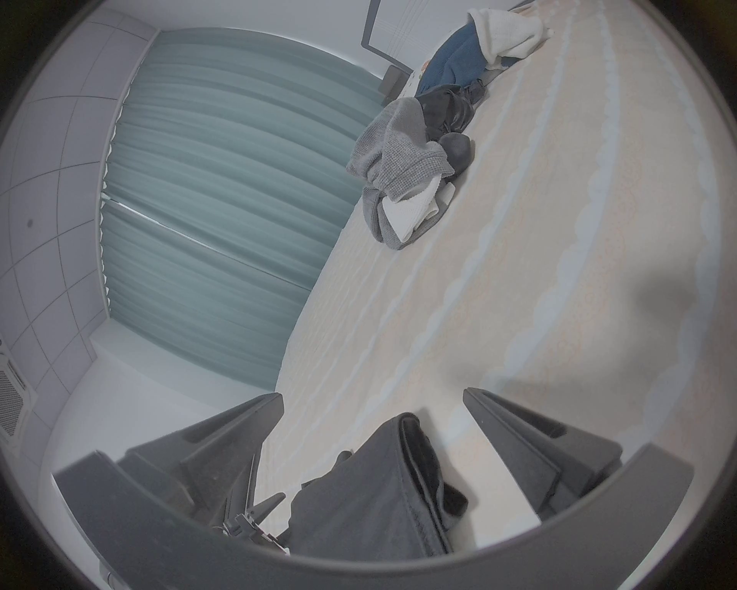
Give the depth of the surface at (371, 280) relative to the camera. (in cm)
36cm.

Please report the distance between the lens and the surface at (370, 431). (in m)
0.18m.

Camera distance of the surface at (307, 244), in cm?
149cm.

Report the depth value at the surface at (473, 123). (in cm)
23cm.

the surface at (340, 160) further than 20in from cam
Yes.

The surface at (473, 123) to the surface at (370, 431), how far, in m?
0.44m.

